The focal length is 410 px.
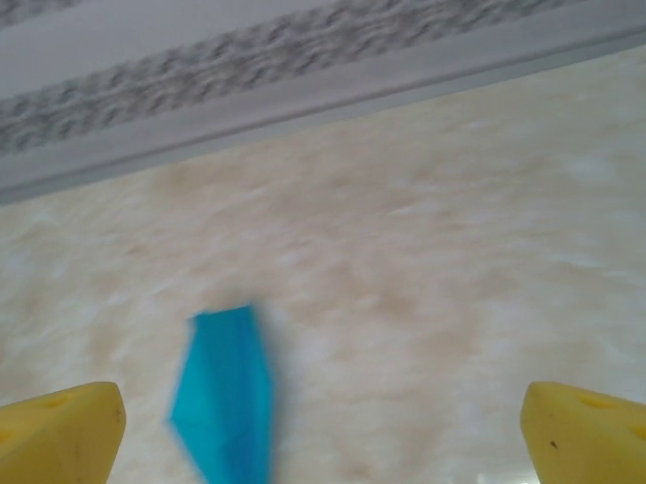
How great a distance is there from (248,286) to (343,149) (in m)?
0.173

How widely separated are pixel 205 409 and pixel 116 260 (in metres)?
0.200

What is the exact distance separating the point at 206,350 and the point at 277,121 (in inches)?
10.88

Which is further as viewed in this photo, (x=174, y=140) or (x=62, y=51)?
(x=174, y=140)

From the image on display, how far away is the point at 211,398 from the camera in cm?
31.2

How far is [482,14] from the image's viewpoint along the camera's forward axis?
418 millimetres

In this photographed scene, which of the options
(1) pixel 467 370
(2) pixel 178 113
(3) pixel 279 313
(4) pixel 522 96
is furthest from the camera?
(2) pixel 178 113

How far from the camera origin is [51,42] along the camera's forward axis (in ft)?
1.353

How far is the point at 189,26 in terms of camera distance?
1.343 feet

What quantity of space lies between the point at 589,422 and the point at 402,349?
10.27 inches

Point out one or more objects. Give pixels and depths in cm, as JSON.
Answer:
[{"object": "paper plane", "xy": [229, 400], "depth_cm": 31.2}]

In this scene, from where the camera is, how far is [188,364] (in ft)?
1.078

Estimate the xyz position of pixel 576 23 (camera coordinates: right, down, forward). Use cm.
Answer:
(26.9, -23.3, 43.3)

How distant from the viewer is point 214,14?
403 mm

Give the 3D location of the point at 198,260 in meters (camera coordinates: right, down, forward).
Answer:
(-0.123, 0.018, 0.401)

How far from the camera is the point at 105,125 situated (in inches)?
19.13

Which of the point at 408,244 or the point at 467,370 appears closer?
the point at 467,370

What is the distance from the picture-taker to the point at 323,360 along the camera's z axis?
333mm
